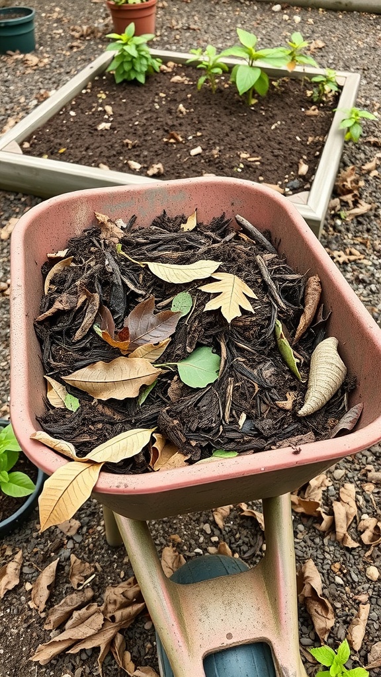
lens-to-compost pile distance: 1.09 metres
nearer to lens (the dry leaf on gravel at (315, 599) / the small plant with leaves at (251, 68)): The dry leaf on gravel
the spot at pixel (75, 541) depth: 1.45 metres
